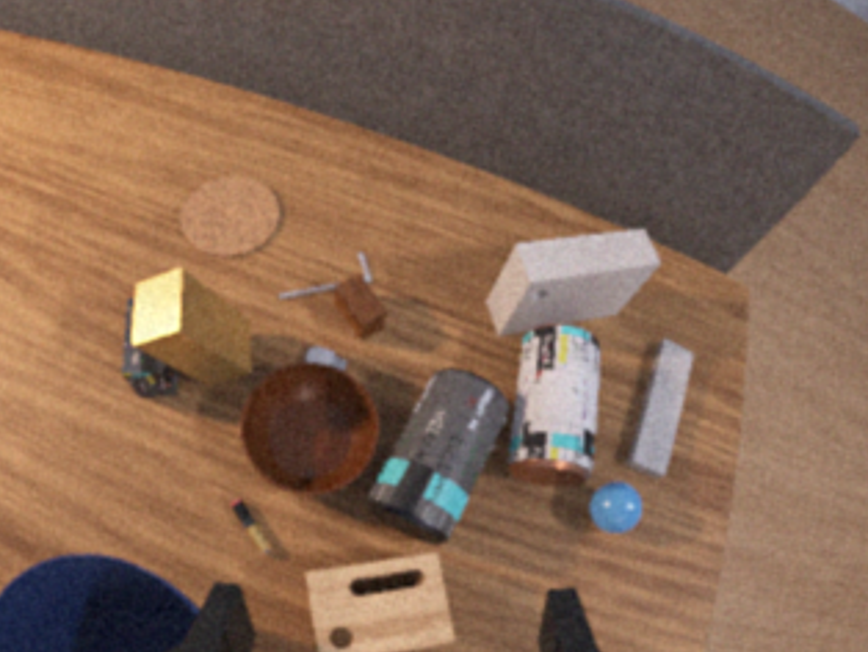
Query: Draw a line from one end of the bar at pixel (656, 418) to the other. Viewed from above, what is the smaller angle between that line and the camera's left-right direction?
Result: 67°
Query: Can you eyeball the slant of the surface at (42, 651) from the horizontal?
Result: 79°
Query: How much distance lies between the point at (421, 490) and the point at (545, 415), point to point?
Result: 112mm
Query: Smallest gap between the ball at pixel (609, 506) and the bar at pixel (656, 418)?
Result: 27mm
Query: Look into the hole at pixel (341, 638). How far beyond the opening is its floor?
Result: 15mm
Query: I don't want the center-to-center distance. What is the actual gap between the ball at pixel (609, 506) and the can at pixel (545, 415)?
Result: 16mm
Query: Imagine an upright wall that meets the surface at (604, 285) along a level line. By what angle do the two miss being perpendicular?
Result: 89°
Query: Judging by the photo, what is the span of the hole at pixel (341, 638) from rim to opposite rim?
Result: 16mm
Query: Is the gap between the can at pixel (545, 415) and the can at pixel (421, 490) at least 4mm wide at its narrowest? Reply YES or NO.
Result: YES
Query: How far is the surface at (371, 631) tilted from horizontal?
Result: 0°
